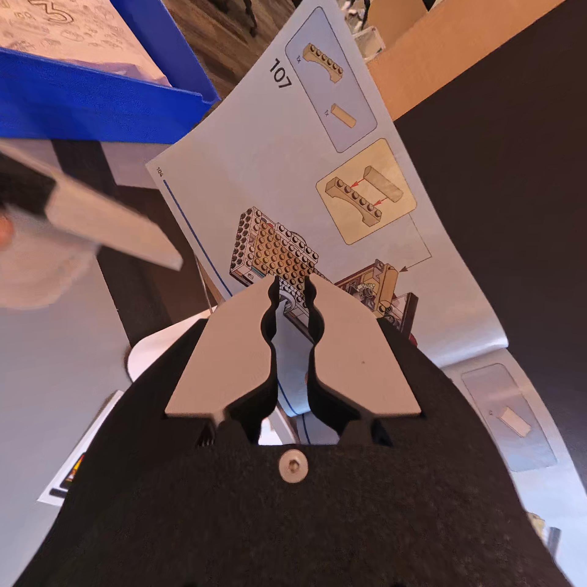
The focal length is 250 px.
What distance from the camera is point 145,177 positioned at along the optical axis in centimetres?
33.4

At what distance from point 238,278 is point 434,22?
15.5 centimetres

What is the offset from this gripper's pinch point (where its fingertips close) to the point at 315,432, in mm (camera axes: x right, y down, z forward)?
(14, 97, 12)

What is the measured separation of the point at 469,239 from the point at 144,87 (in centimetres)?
34.0

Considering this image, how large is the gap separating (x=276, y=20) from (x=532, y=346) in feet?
16.189

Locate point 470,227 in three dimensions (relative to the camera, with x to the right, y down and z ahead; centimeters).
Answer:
(8.5, -3.2, 11.8)

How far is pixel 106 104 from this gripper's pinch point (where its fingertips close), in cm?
29.4

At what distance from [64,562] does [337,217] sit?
0.447 ft

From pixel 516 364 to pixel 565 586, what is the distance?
102 mm

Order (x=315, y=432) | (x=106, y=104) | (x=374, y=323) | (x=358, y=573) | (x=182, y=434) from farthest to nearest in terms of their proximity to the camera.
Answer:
(x=106, y=104) > (x=315, y=432) > (x=374, y=323) > (x=182, y=434) > (x=358, y=573)

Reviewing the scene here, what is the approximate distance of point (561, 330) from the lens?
0.114 m

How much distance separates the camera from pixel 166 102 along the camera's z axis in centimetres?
29.4

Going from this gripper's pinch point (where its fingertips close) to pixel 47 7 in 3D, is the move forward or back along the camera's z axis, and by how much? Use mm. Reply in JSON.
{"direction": "forward", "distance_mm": 125}

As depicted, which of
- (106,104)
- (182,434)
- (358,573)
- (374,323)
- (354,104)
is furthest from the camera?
(106,104)

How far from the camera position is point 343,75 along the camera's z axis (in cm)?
11.1

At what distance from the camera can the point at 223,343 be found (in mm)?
84

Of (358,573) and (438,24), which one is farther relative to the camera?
(438,24)

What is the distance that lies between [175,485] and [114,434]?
0.023 metres

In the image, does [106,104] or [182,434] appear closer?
[182,434]

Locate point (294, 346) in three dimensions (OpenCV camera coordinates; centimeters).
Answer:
(0.0, 3.2, 15.0)

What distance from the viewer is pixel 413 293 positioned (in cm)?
12.4

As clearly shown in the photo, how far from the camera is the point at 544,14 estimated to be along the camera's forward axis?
0.322 feet

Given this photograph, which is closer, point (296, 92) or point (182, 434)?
point (182, 434)

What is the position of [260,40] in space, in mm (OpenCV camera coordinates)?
(-376, -2846, 2767)

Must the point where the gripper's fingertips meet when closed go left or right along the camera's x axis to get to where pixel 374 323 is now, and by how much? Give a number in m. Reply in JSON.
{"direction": "right", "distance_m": 0.031}

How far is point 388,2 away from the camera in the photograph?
4.051ft

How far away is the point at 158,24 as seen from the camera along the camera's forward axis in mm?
332
